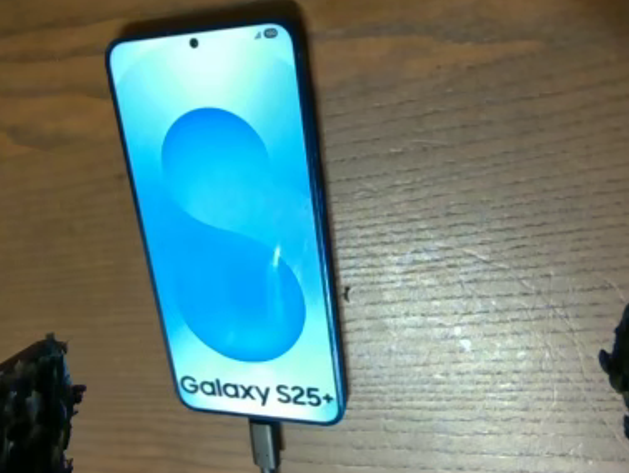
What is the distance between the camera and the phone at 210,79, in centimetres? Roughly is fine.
Approximately 18 centimetres
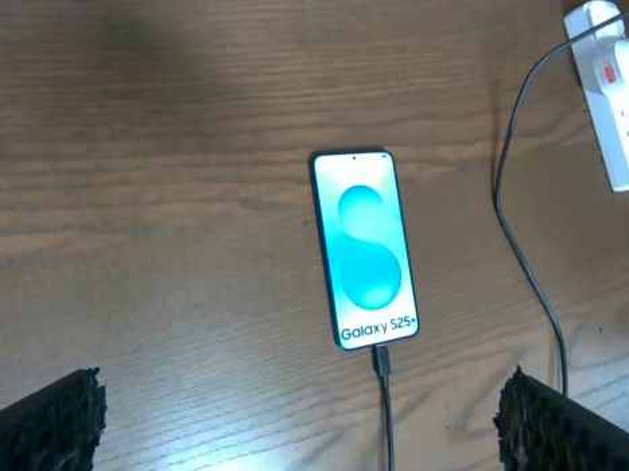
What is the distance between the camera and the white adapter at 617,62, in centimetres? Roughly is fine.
Approximately 42 centimetres
